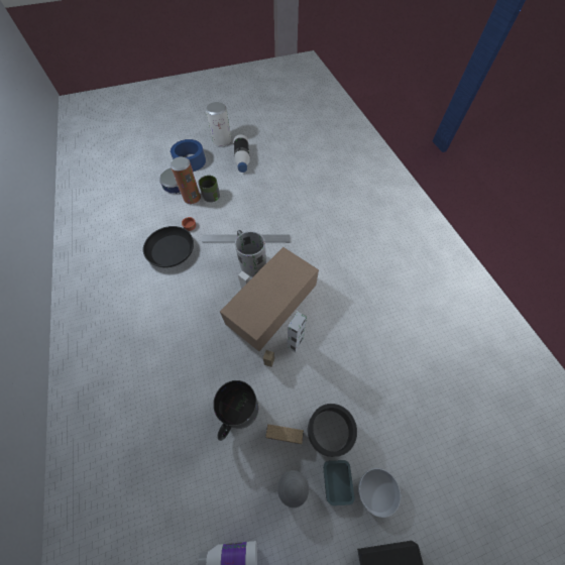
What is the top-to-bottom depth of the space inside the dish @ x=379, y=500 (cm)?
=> 1.9
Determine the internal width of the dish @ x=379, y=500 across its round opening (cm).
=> 7.1
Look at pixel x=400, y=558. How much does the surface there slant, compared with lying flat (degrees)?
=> 0
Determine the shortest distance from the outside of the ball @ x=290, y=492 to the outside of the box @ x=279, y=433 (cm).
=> 4.6
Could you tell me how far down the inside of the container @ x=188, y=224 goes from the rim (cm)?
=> 1.3
